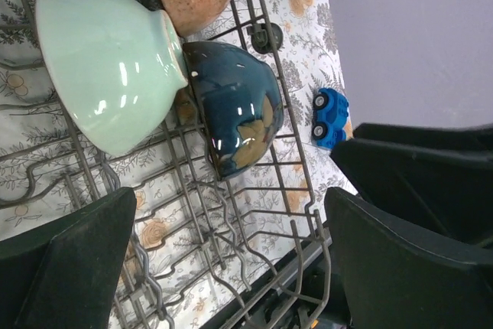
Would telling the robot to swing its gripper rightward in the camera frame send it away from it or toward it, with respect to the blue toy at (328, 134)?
toward it
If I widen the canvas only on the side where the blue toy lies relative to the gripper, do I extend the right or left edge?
right
